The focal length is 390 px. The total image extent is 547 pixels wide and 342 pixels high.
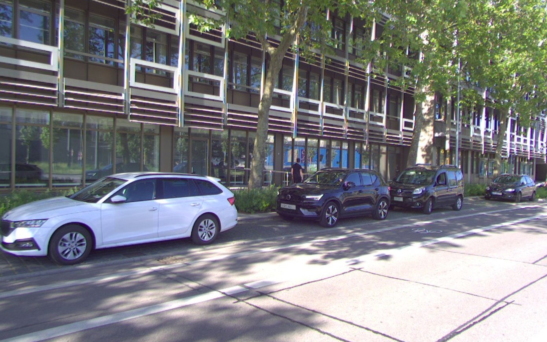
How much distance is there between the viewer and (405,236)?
377 inches

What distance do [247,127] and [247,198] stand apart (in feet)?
30.3

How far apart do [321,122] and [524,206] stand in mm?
11186

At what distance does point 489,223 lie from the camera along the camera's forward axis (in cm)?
1214

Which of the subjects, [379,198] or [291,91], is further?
[291,91]

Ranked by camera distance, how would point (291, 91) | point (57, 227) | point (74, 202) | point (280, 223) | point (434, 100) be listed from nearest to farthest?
point (57, 227) → point (74, 202) → point (280, 223) → point (291, 91) → point (434, 100)

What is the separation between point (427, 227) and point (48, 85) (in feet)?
46.0

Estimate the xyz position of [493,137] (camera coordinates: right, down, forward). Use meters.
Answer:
(20.55, -3.00, 37.71)

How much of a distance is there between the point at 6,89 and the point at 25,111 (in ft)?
6.73

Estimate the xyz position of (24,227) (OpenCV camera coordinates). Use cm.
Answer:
(-395, 85, 599)

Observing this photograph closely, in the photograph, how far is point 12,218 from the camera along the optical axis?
614 cm

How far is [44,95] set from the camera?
43.8 ft

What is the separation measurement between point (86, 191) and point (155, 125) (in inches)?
453

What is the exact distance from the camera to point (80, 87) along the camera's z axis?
15.2m

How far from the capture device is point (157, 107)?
16.5 meters

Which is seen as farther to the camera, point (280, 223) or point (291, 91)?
point (291, 91)

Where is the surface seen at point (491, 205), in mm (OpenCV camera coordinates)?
(10533, 1577, 19450)

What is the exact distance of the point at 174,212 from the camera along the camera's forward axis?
7.61 meters

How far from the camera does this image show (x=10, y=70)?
1263 cm

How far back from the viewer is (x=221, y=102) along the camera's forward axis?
18.8 metres

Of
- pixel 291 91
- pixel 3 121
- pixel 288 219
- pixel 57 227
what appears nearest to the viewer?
pixel 57 227

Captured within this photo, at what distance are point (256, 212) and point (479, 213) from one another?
8.89 m

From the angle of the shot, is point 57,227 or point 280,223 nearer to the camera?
point 57,227
